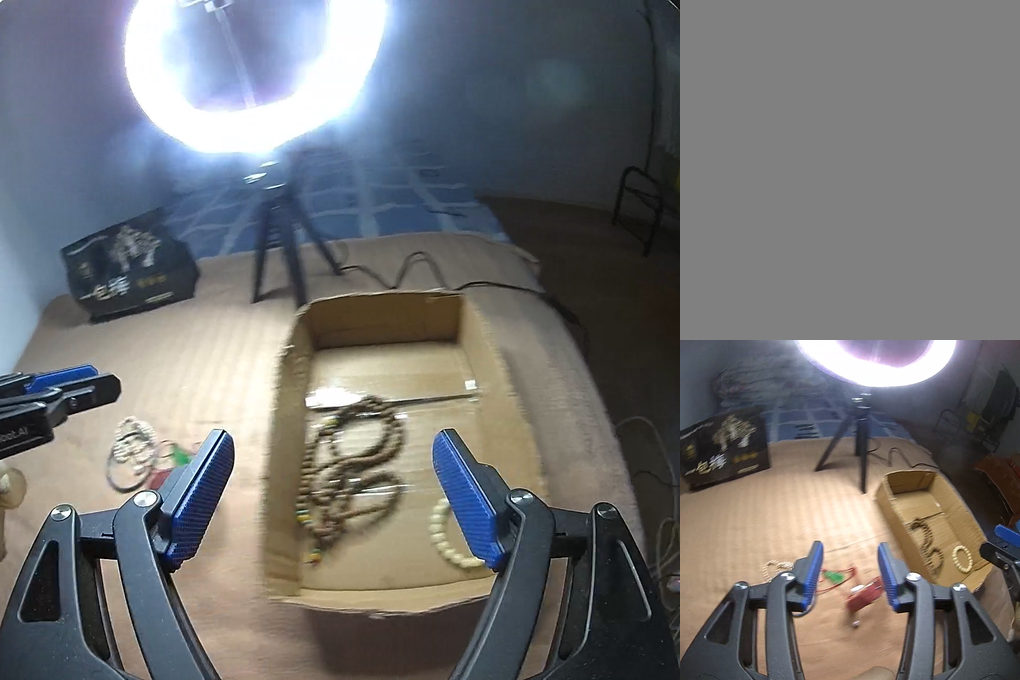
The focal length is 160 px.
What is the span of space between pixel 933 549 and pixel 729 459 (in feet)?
1.519

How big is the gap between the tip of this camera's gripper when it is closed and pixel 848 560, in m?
0.130

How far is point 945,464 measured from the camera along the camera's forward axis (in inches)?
47.81

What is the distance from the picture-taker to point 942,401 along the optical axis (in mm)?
1470

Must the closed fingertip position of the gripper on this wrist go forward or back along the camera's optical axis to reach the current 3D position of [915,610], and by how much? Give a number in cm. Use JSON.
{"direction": "back", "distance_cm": 7.7}

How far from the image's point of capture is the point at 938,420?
1.544 meters

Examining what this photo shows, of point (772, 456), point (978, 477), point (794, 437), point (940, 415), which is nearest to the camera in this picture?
point (772, 456)

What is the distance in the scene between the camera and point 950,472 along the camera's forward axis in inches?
45.47

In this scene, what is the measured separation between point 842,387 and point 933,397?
53.01 inches

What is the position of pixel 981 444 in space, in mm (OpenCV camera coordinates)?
(2498, -1207, 2097)

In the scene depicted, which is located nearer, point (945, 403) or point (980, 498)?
point (980, 498)

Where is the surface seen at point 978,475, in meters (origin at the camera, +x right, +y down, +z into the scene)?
(1.335, -0.346, 1.252)

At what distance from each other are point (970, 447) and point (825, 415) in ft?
7.458

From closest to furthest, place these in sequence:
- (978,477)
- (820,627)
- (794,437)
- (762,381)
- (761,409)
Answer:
(820,627) → (761,409) → (794,437) → (762,381) → (978,477)

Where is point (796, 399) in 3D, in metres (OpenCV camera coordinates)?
(-0.289, -0.597, 0.694)

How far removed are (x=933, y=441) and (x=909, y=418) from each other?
0.460m

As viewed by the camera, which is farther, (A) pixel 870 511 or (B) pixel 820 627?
(A) pixel 870 511

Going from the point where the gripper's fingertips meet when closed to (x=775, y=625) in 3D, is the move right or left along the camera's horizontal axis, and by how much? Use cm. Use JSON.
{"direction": "left", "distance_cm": 2.7}

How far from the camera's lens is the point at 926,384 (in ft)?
4.092

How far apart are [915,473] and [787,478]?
0.921ft

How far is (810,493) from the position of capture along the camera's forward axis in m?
0.319

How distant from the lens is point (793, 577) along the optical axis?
0.075 m

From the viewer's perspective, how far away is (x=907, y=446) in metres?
0.519

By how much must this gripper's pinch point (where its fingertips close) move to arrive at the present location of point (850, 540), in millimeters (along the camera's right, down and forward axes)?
(1, 21, 142)

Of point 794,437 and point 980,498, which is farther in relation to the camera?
point 980,498

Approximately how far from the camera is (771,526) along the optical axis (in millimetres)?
260
